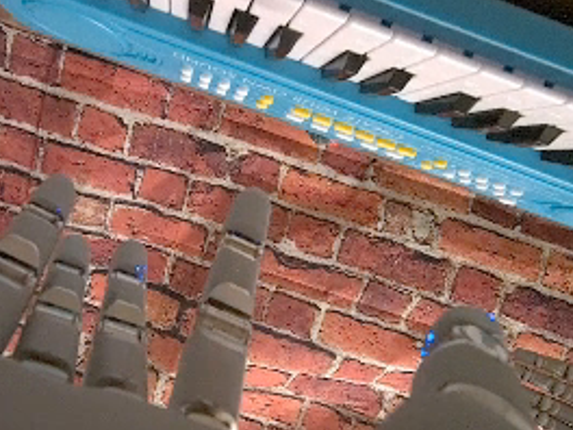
closest between point (391, 250) and point (185, 18): Point (185, 18)
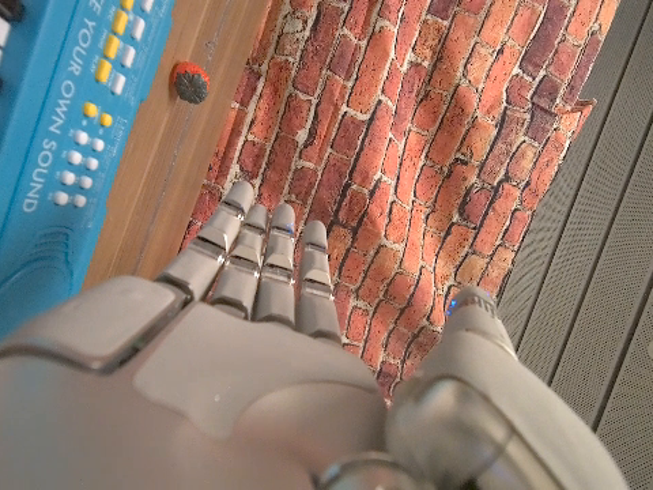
closest between point (396, 260) and point (627, 293): Point (396, 260)
